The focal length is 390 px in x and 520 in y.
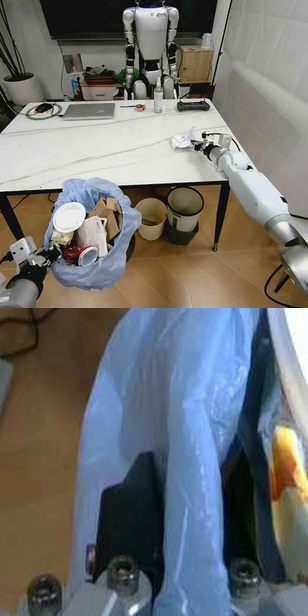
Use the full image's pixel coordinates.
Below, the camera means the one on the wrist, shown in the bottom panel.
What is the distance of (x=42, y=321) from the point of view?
1.222 meters

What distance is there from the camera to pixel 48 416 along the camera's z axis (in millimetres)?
1100

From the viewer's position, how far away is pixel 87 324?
4.311ft

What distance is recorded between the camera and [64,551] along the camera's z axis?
96.4 cm

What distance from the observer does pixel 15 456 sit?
1.005 m

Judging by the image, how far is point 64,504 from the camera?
3.337 feet
